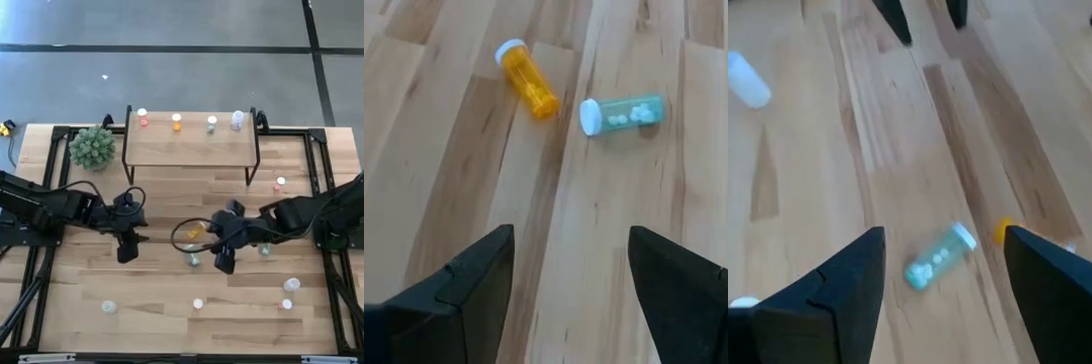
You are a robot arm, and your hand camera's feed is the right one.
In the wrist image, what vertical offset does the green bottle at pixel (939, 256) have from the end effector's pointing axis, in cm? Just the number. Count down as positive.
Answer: 10.3
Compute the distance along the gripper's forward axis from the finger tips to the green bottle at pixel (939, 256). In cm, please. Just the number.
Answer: 14.6
